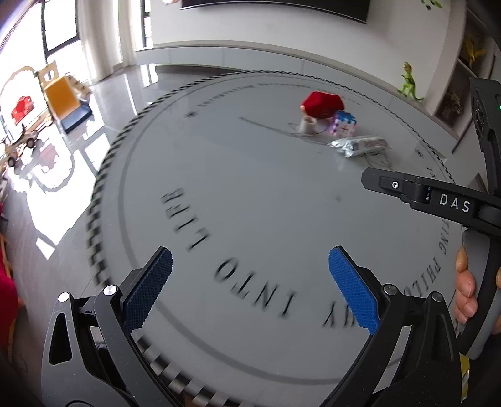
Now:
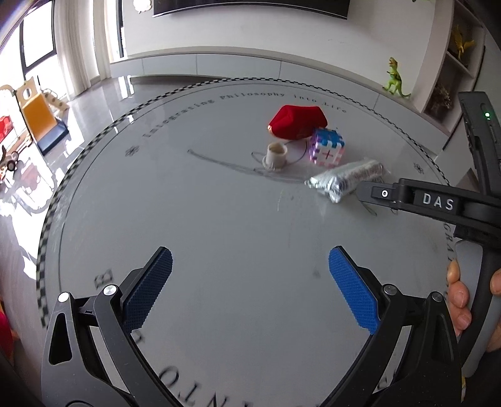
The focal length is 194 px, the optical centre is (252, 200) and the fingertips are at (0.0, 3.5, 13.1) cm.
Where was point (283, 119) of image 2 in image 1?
[313, 101]
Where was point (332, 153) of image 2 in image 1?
[347, 128]
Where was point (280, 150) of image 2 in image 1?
[310, 120]
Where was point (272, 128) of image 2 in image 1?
[304, 106]
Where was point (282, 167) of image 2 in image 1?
[311, 134]
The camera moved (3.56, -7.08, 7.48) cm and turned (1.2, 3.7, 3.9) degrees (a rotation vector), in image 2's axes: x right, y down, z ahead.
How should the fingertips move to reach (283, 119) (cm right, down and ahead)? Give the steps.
Same point in image 1: (313, 101)
Lens distortion: too large to triangulate
Depth by eye ~ 23.4 cm
Right of the camera ~ 4.0 cm
Down from the camera ~ -10.4 cm
Offset = (right, down, depth) - fingertips = (4.0, -10.4, 23.4) - (0.0, 3.5, 13.1) = (4.0, -13.9, 10.3) cm
Would closing now pinch that exact spot? no
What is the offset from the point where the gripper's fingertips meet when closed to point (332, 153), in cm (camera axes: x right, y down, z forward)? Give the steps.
Same point in image 1: (347, 128)
Lens distortion: too large to triangulate
Depth by eye ~ 23.5 cm
Right of the camera ~ 10.6 cm
Down from the camera ~ -6.1 cm
Offset = (right, down, depth) - fingertips = (10.6, -6.1, 23.5) - (0.0, 3.5, 13.1) = (10.6, -9.6, 10.4) cm
Would closing now pinch that exact spot? no
